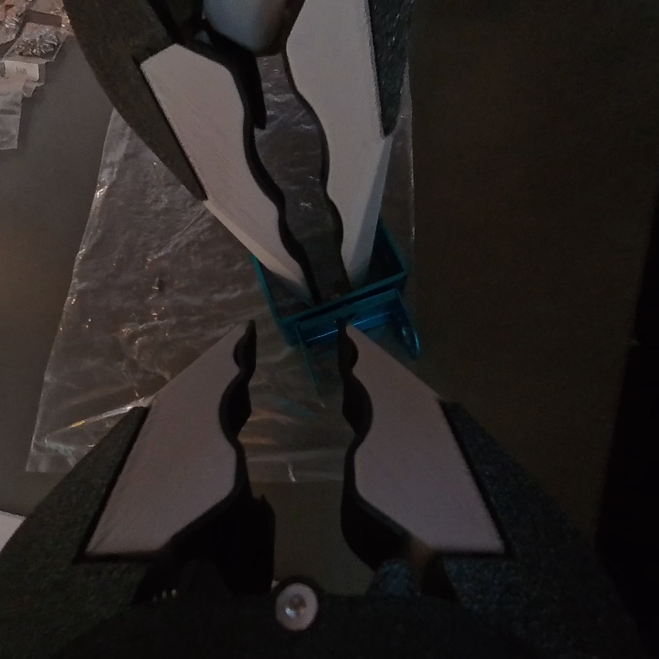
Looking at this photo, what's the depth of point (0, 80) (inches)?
10.0 in
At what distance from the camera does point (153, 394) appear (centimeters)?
16.7 cm
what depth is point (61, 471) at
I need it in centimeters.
15.8 cm
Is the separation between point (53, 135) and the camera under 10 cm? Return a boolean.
False
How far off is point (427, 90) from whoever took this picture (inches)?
8.5 in
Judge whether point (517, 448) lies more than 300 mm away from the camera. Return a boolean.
False
